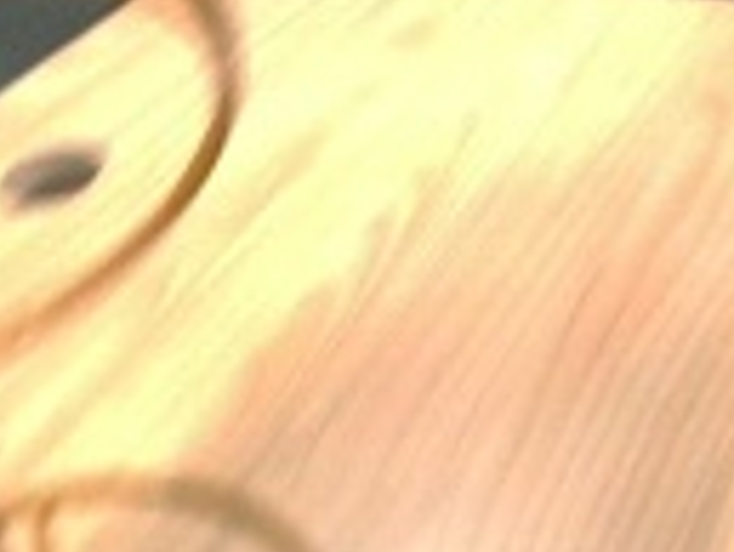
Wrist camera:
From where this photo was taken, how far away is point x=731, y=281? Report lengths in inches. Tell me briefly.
17.7in from the camera.
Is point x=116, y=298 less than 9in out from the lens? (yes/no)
no
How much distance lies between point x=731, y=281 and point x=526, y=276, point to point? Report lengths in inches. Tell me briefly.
Estimated: 2.9in.
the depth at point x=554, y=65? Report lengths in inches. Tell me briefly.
It's roughly 23.2in from the lens.
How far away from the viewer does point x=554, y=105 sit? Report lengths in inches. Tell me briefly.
It's about 22.1in away.
